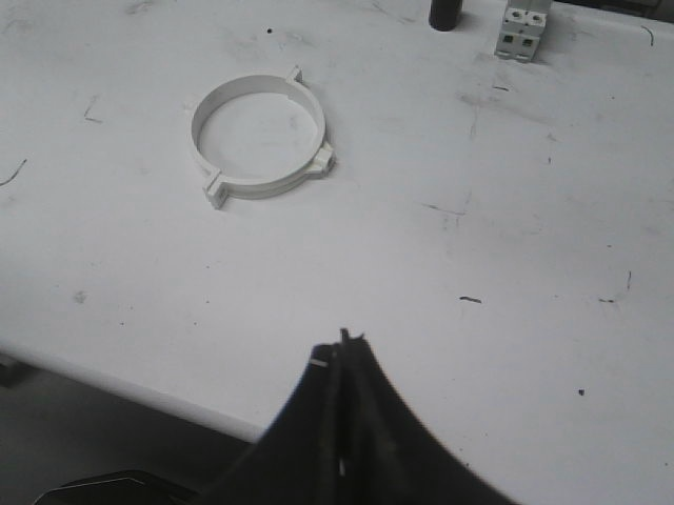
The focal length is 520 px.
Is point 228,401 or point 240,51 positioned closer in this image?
point 228,401

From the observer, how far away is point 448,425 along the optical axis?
0.340m

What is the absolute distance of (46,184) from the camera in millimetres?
440

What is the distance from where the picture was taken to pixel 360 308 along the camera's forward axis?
380 millimetres

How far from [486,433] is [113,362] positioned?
25.7 cm

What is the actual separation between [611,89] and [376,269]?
0.282 metres

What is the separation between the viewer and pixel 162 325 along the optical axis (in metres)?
0.378

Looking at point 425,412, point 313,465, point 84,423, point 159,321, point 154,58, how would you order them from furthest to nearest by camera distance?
point 84,423
point 154,58
point 159,321
point 425,412
point 313,465

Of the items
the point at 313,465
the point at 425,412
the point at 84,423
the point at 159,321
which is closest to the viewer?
the point at 313,465

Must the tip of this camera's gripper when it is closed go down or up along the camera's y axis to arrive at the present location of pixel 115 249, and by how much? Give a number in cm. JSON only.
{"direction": "up", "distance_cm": 2.4}

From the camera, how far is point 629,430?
0.336 meters

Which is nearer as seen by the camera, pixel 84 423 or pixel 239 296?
pixel 239 296

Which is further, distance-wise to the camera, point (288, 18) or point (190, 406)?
point (288, 18)

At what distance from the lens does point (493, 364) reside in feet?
1.177

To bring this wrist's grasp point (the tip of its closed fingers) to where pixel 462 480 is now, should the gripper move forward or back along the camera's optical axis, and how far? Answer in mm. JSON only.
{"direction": "back", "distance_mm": 51}

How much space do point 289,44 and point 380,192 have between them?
7.63 inches

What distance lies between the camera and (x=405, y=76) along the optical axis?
490mm

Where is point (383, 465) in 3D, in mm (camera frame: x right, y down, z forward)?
(7, 30, 69)

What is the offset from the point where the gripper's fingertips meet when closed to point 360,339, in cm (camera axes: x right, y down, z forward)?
(1.5, 3.3, 22.5)

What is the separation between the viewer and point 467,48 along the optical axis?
50.5 centimetres

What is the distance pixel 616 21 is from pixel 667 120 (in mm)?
127

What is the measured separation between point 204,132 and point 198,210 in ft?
0.270

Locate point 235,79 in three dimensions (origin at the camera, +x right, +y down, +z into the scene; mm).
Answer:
(-89, -145, 469)

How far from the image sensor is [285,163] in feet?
1.465

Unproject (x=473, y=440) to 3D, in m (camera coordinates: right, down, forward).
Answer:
(0.090, 0.129, 0.336)

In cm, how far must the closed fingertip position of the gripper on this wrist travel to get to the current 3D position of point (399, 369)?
25.2

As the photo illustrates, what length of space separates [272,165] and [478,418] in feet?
0.840
